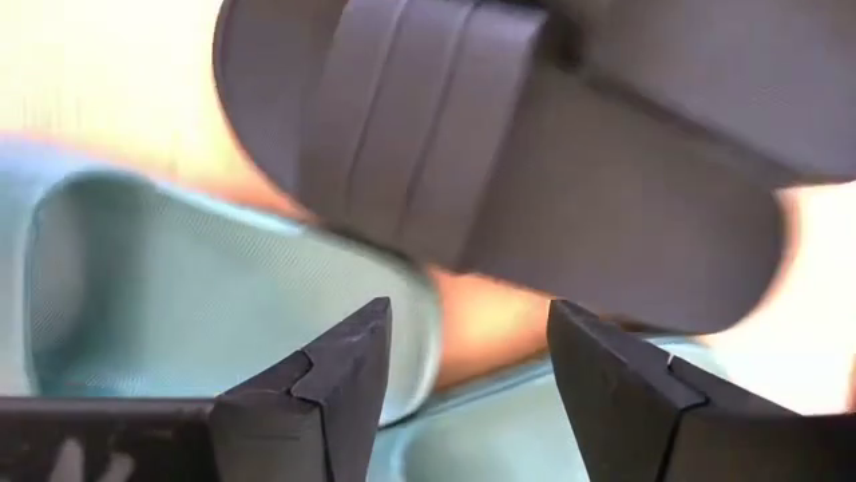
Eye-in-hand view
From the end effector's own viewpoint, up or down to point at the black rubber slide sandal near x=456, y=121? Reply in plain English.
Answer:
That's a move up.
Quick check: fingertips to the black rubber slide sandal near x=456, y=121, along the approach axis, how far (cm)? No need to be exact. Reply in plain English.
Answer:
Something like 5 centimetres.
